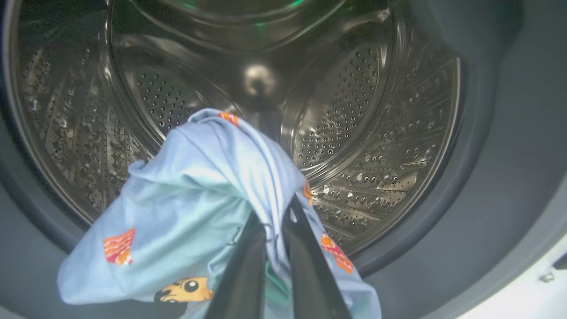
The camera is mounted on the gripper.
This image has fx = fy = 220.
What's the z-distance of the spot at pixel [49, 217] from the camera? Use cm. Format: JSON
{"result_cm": 15.2}
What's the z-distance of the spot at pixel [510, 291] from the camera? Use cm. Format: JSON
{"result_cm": 13.1}
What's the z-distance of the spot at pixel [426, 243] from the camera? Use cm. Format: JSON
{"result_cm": 15.5}
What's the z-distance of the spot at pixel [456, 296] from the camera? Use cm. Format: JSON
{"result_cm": 12.6}
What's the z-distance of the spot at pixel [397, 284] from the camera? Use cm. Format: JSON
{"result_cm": 16.5}
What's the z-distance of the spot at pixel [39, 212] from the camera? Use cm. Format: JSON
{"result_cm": 14.5}
